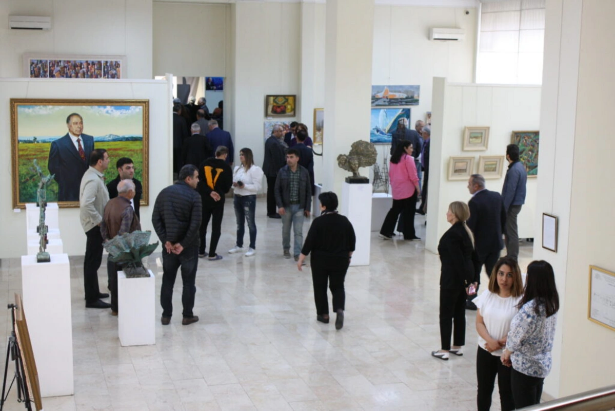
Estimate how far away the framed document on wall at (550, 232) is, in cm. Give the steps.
Edges: (550, 214), (549, 250)
Real size ~ 31.5 cm
Size in pixels = sqrt((550 - 549)**2 + (250 - 214)**2) = 36 px
Focal length ~ 760 px
Distance from the camera = focal length * real size / size in pixels = 760 * 31.5 / 36 = 665.0 cm
